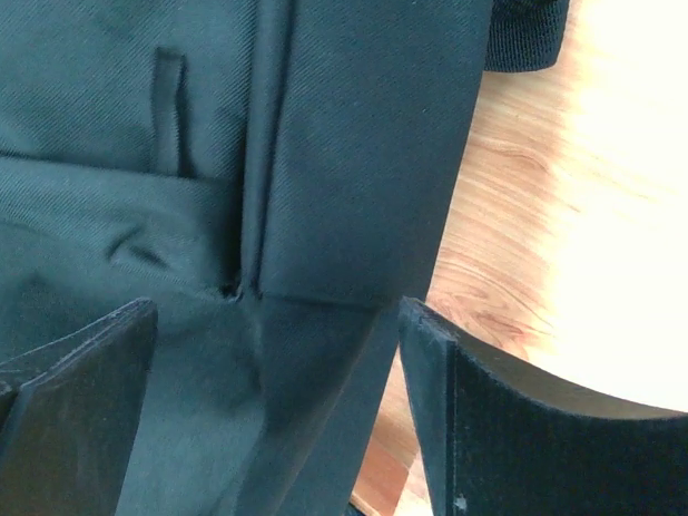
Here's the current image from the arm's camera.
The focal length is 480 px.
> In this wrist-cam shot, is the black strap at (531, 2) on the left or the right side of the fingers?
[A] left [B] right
B
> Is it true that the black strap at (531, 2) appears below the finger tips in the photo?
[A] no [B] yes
A
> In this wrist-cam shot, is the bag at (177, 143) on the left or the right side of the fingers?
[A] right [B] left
B
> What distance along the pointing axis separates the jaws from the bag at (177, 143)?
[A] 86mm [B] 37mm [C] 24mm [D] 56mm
D
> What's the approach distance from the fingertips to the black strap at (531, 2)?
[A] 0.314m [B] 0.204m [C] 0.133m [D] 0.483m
C
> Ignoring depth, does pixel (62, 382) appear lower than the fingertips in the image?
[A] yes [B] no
A
